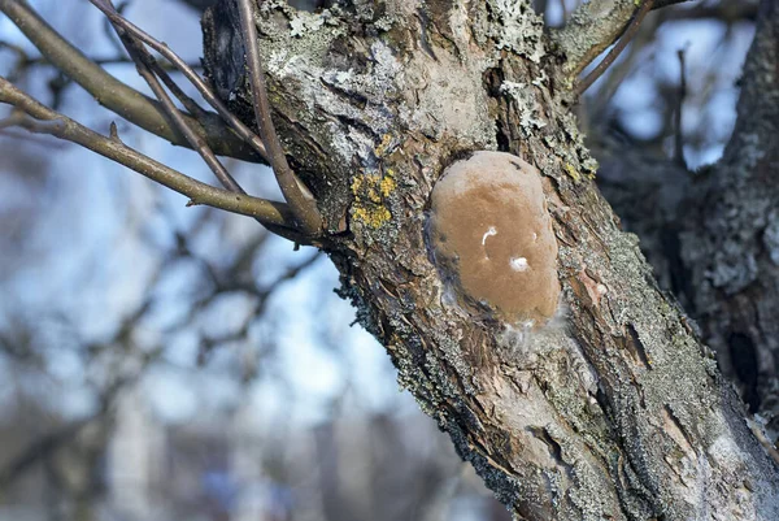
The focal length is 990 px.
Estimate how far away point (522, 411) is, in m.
0.388
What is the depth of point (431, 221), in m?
0.386
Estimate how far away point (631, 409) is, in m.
0.391
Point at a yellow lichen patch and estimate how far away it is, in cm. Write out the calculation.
Position in the image: (371, 199)
Edge pixels: (366, 225), (378, 173)
Span in pixels = sqrt((378 - 366)**2 + (225 - 173)**2) = 53 px
Actual span ~ 2.1 cm
Distance from the camera = focal length * actual span / span in pixels = 990 * 2.1 / 53 = 39.2 cm
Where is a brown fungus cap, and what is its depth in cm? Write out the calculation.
Position in the image: (496, 235)
Edge pixels: (466, 160), (535, 324)
Span in pixels = sqrt((535 - 466)**2 + (324 - 160)**2) = 178 px
Actual span ~ 6.9 cm
Distance from the camera = focal length * actual span / span in pixels = 990 * 6.9 / 178 = 38.4 cm
